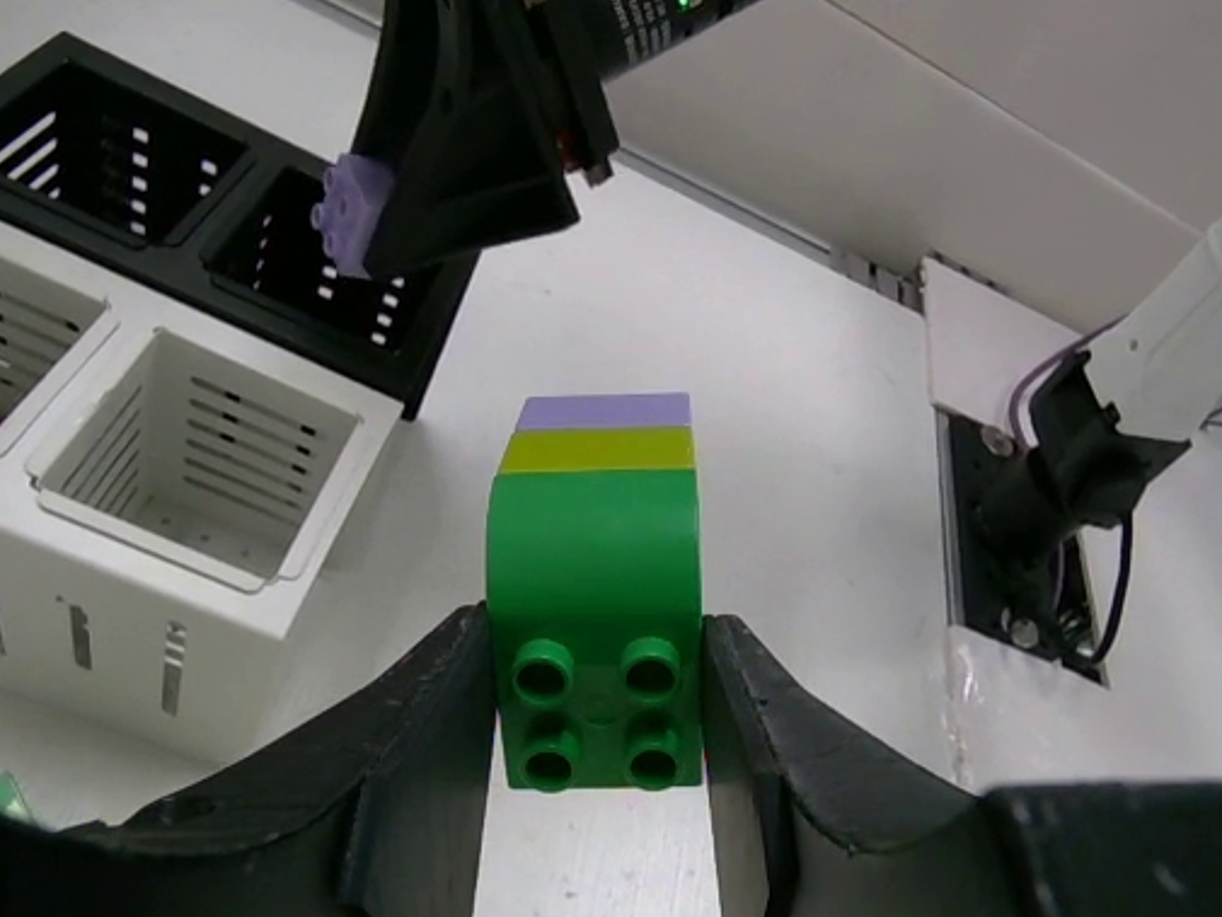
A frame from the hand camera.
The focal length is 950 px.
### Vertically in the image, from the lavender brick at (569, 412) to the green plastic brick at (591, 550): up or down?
Down

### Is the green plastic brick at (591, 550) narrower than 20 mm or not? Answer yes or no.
No

